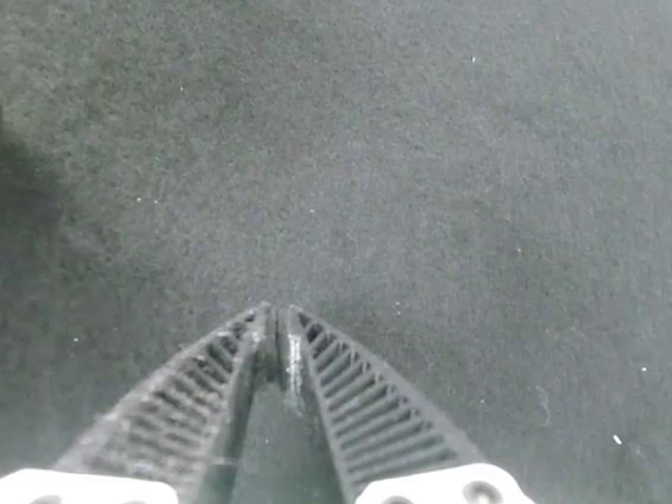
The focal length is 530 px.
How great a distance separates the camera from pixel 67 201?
15.3 centimetres

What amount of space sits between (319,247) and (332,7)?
0.096 metres

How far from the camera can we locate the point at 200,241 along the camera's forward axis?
0.527 ft

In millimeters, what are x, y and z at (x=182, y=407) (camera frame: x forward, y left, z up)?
(98, 28, -28)

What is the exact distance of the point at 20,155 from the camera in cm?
15.3

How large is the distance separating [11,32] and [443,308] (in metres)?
0.161

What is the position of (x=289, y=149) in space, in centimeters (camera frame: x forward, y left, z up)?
(17.9, 1.6, 3.5)

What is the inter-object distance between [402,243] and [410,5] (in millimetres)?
102

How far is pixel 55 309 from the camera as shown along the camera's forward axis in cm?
14.3

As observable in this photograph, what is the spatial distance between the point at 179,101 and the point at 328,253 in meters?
0.069

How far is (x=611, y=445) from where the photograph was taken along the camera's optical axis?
18.3cm

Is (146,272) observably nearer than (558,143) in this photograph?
Yes

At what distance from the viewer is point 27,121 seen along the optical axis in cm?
15.6

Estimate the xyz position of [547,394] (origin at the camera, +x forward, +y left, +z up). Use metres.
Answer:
(0.181, -0.071, -0.048)

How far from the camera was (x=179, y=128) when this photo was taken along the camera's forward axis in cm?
17.0

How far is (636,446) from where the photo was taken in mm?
186

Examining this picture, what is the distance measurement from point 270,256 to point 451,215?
0.068m

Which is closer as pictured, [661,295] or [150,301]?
[150,301]

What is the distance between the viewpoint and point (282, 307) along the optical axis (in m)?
0.163

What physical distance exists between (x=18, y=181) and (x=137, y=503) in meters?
0.111
